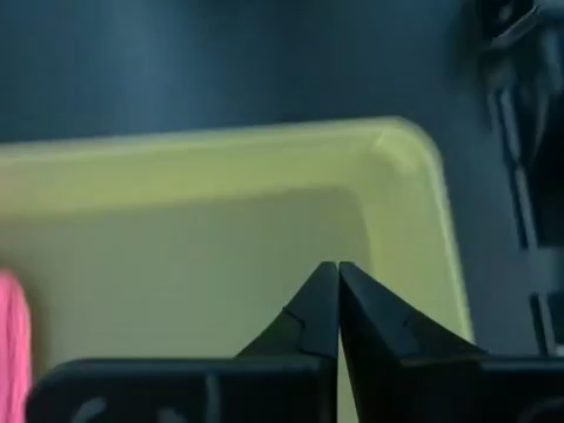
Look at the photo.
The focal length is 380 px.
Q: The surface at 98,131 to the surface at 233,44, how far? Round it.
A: 8 cm
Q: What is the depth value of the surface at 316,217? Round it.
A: 20 cm
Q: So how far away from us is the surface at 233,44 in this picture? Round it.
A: 21 cm
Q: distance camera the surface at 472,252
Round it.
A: 21 cm
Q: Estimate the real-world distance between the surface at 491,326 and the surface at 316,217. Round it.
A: 11 cm
